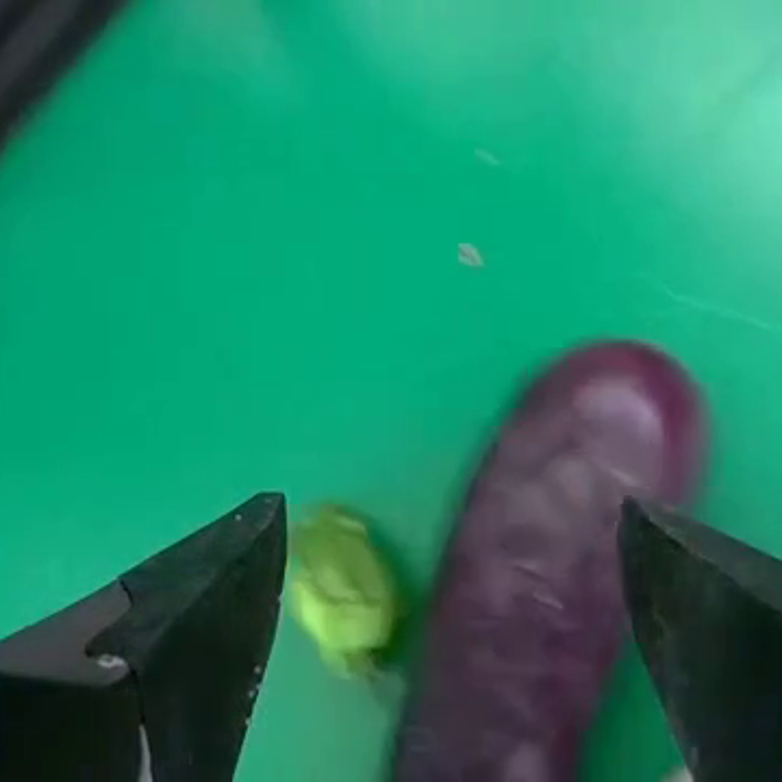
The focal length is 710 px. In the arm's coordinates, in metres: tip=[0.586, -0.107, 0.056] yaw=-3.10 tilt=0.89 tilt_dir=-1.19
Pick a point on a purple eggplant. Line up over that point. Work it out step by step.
Purple eggplant: at (552, 568)
Where the gripper would land: (504, 558)
Error right in the picture ≈ 0.009 m
Error up in the picture ≈ -0.002 m
Picture right, in the arm's axes = (cos(yaw), sin(yaw)) = (cos(-3.10), sin(-3.10)) = (-0.999, -0.042)
Picture up, in the arm's axes = (-sin(yaw), cos(yaw)) = (0.042, -0.999)
Move = error right · picture right + error up · picture up = 0.009 · (-0.999, -0.042) + (-0.002) · (0.042, -0.999) = (-0.009, 0.002) m
Target = tip + move = (0.586, -0.107) + (-0.009, 0.002) = (0.577, -0.105) m
Length of the move = √((-0.009)² + 0.002²) = 0.009 m
Already lined up (within 0.02 m)? 0.009 < 0.02, so yes
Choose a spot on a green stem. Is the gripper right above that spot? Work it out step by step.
Green stem: at (342, 591)
Where the gripper would land: (504, 558)
Error right in the picture ≈ -0.041 m
Error up in the picture ≈ 0.001 m
Picture right, in the arm's axes = (cos(yaw), sin(yaw)) = (cos(-3.10), sin(-3.10)) = (-0.999, -0.042)
Picture up, in the arm's axes = (-sin(yaw), cos(yaw)) = (0.042, -0.999)
Move = error right · picture right + error up · picture up = -0.041 · (-0.999, -0.042) + 0.001 · (0.042, -0.999) = (0.041, 0.001) m
Target = tip + move = (0.586, -0.107) + (0.041, 0.001) = (0.627, -0.106) m
Length of the move = √(0.041² + 0.001²) = 0.041 m
Lined up (within 0.02 m)? 0.041 ≥ 0.02, so no
